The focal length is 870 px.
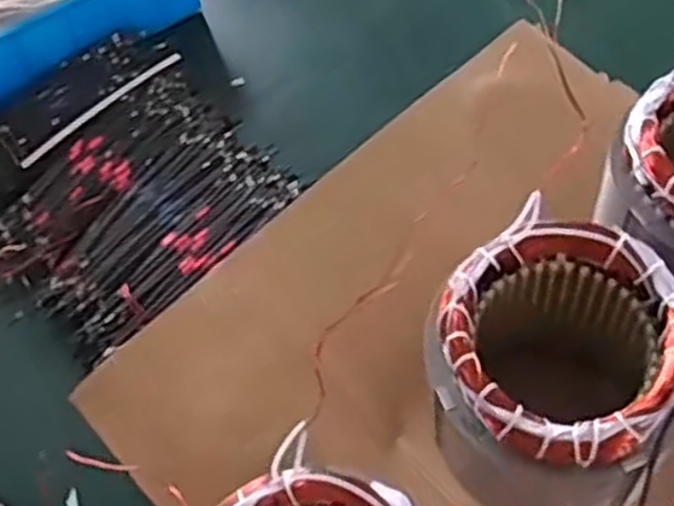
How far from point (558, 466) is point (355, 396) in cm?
19.6

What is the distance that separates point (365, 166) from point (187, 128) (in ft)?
0.587

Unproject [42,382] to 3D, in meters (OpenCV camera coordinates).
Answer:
(-0.228, 0.100, 0.688)

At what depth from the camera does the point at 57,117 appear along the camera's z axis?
79.9cm

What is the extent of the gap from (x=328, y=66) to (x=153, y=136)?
212 mm

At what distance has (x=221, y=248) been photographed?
0.685 meters

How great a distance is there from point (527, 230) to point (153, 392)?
0.957ft

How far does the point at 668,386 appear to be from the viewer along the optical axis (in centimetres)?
46.4

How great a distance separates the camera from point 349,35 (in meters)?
0.874

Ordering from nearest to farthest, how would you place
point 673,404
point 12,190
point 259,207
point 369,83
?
point 673,404
point 259,207
point 12,190
point 369,83

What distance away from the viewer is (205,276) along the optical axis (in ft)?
2.132

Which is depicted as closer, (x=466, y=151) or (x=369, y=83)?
(x=466, y=151)

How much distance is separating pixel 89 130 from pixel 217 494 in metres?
0.346

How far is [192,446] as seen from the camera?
625mm

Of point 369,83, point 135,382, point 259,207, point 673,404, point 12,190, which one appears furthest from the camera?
point 369,83

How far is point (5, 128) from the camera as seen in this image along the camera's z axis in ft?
2.584

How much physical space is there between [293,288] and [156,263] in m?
0.114

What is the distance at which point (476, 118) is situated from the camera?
2.224 feet

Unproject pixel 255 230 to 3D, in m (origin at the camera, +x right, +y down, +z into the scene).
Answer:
(-0.064, -0.018, 0.680)

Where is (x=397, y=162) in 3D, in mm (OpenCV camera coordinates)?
(48, -72, 680)

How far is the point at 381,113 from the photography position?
842 mm

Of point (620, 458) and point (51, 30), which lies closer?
point (620, 458)

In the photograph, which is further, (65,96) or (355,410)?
(65,96)
